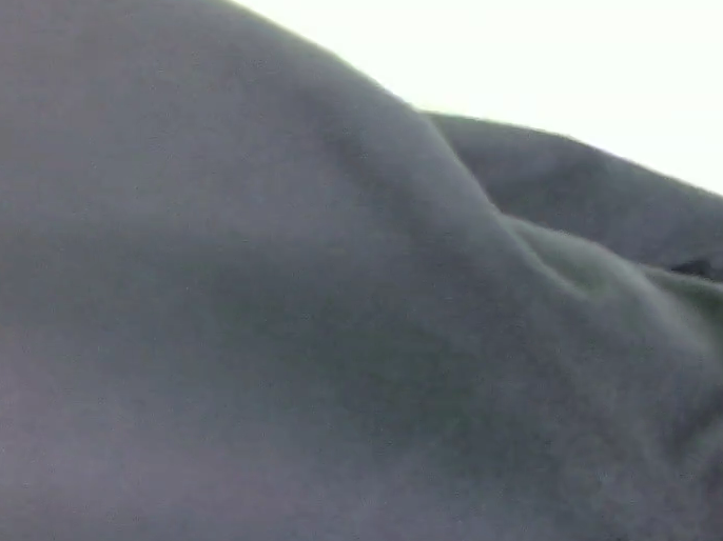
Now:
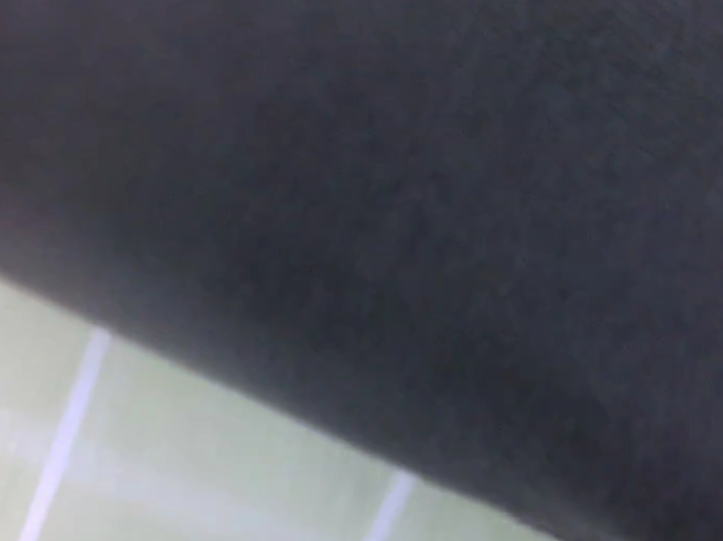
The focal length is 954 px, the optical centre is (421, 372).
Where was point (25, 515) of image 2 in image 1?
out of view
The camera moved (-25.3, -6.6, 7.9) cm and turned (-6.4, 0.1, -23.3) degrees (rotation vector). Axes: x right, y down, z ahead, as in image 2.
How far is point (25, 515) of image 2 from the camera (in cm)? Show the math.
In image 1: out of view, so can't triangulate
Depth ≈ 13.9 cm
